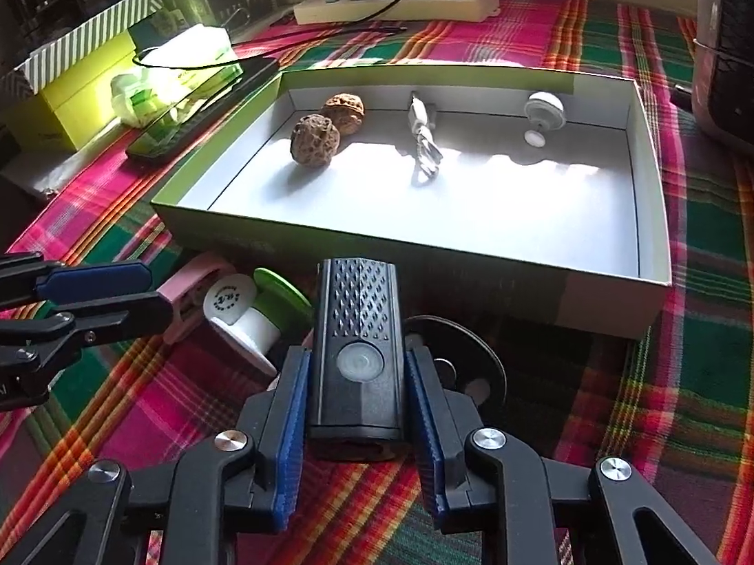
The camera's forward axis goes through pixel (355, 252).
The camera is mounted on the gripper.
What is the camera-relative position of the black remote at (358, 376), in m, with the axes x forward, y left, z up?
(0.105, -0.001, -0.031)
